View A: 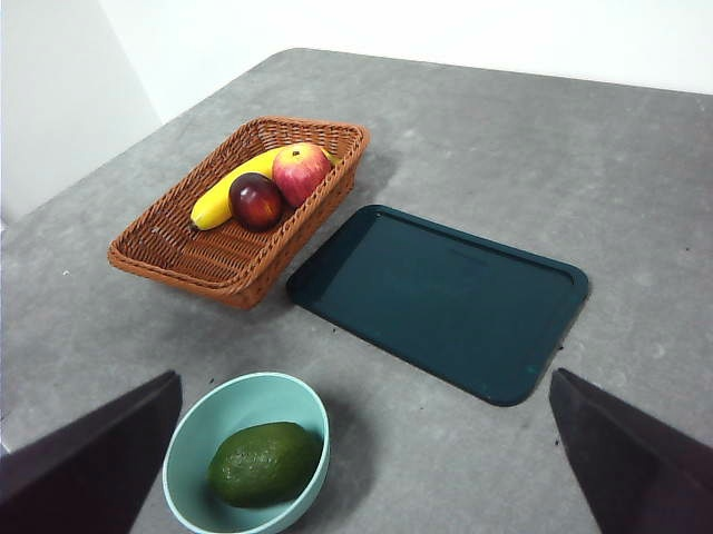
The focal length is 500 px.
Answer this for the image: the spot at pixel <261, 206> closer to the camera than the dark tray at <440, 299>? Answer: no
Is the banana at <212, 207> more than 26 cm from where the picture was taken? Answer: yes
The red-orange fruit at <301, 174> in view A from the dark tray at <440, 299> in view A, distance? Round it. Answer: 22 cm
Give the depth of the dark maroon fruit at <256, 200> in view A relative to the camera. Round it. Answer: 57 cm
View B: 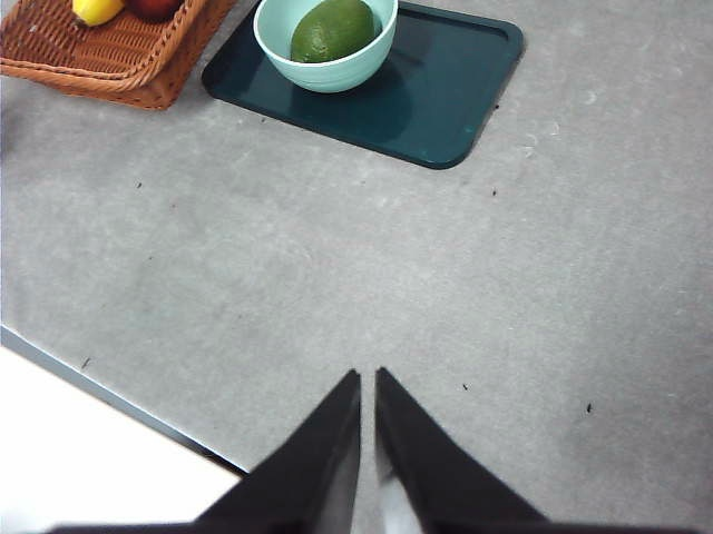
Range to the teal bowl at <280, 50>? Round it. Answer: 43 cm
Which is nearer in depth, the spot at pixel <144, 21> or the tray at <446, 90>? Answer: the tray at <446, 90>
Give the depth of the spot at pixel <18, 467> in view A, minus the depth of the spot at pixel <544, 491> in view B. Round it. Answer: -21 cm
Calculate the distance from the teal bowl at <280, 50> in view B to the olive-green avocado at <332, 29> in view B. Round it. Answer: 5 cm
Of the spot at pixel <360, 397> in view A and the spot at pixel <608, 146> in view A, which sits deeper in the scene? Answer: the spot at pixel <608, 146> in view A
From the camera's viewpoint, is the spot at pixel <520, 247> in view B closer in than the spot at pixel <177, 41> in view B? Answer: yes
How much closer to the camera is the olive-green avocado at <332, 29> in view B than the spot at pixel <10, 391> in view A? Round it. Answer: 10 cm
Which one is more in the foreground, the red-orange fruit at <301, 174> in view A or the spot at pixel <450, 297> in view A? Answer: the spot at pixel <450, 297> in view A
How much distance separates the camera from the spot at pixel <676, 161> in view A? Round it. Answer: 56 cm
